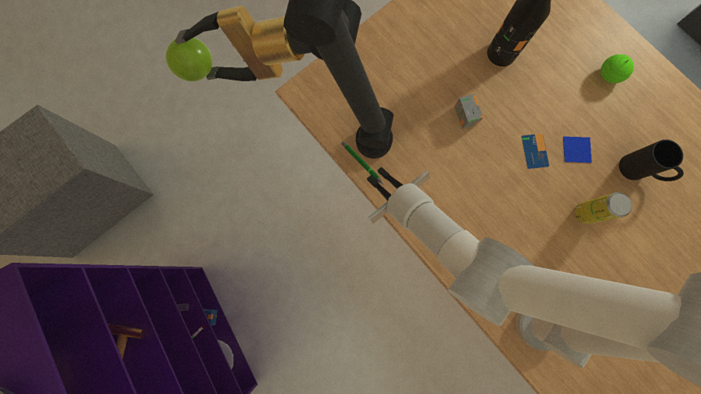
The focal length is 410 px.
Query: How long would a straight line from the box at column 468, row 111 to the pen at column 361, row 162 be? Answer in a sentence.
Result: I get 395mm.
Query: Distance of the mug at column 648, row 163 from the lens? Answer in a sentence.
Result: The mug at column 648, row 163 sits about 901mm away.
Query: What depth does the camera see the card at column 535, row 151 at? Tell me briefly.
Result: 1003mm or so.
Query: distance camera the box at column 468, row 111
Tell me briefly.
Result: Somewhere near 969mm.
